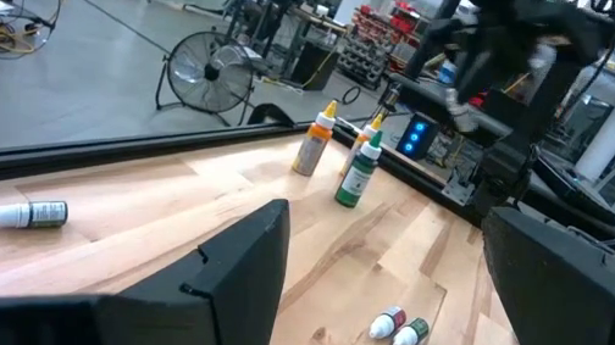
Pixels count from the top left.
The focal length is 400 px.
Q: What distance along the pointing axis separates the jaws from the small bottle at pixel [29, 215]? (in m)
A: 0.167 m from the fingertips.
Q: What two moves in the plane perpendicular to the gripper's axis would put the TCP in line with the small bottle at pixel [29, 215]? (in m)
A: You'd move 0.259 m left and 0.093 m down.
